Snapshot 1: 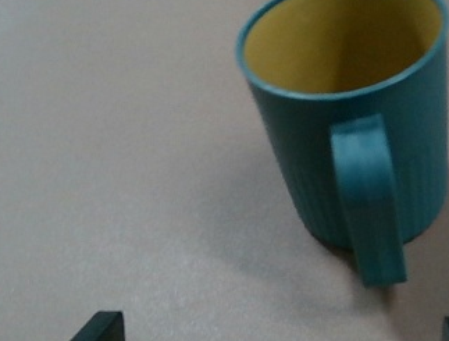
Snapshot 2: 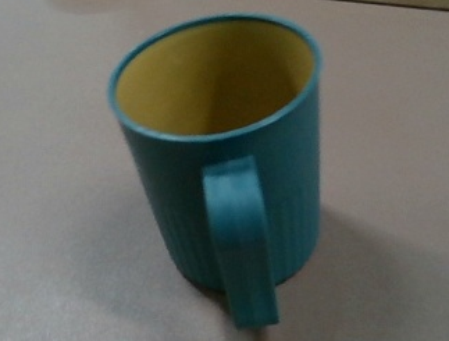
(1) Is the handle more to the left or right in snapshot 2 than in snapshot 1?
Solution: left
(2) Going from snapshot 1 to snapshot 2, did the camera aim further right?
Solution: yes
